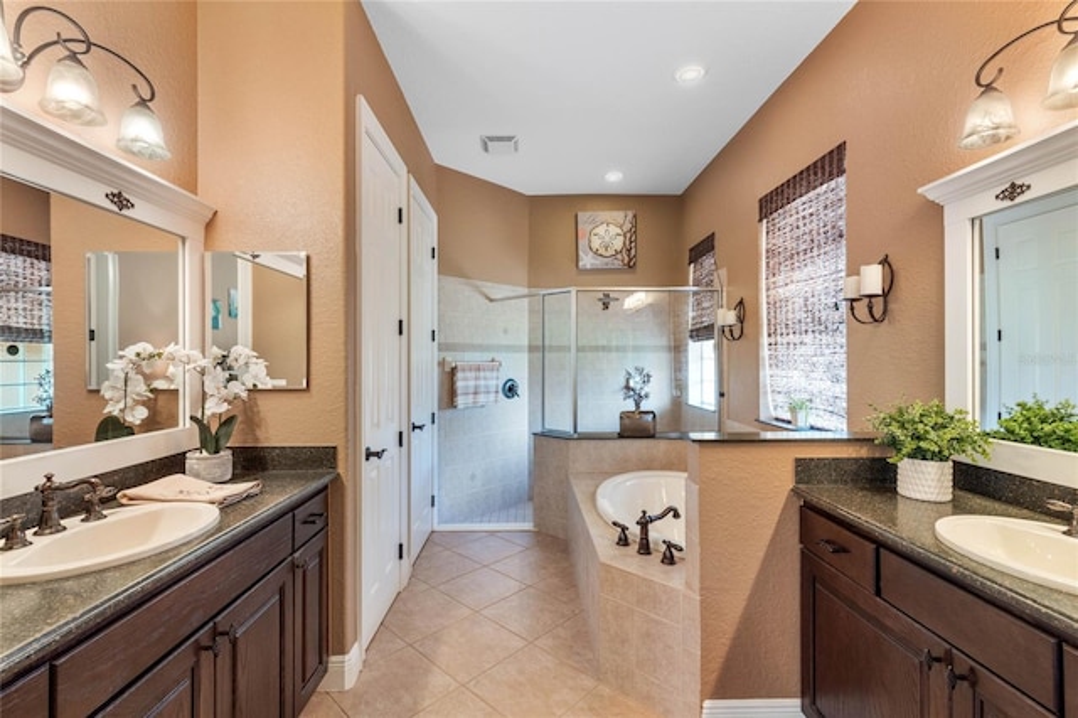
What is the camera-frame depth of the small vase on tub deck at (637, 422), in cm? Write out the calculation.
Edge pixels: (618, 424), (656, 424)
Actual span across the view ≈ 29.1 cm
Span in the image = 656 - 618 = 38 px
Focal length ≈ 460 px
Distance = focal length × actual span / span in the image = 460 × 29.1 / 38 = 352.3 cm
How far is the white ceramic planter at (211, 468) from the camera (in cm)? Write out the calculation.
Edge pixels: (184, 466), (232, 466)
Actual span across the view ≈ 17.7 cm
Span in the image = 232 - 184 = 48 px
Distance = focal length × actual span / span in the image = 460 × 17.7 / 48 = 169.6 cm
